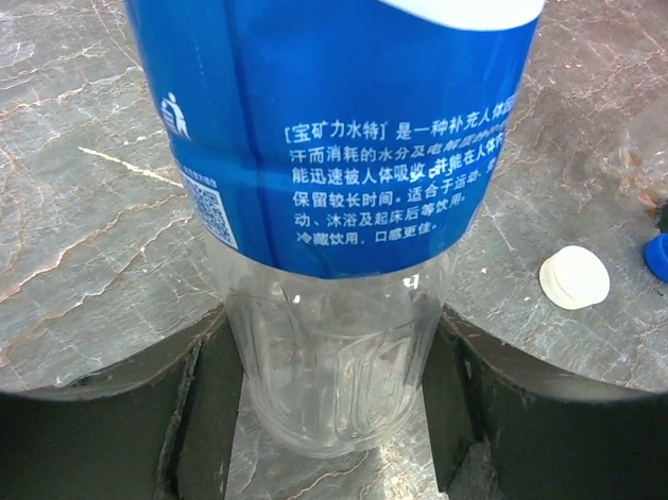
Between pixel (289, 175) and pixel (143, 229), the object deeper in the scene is pixel (143, 229).
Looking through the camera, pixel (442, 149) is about 6.4 centimetres away.
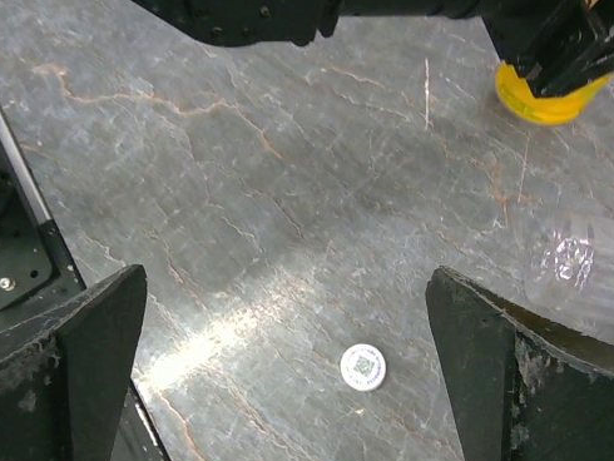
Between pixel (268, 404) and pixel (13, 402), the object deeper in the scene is pixel (268, 404).
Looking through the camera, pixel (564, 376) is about 7.8 centimetres away.
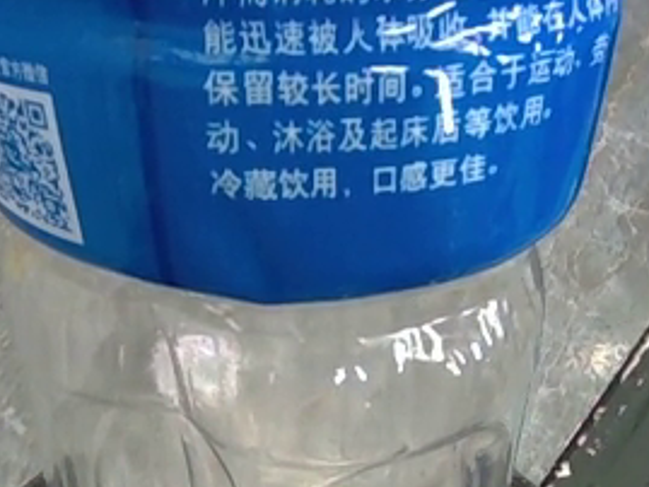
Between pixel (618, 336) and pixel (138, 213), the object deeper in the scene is pixel (618, 336).
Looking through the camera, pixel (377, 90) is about 6.7 centimetres away.
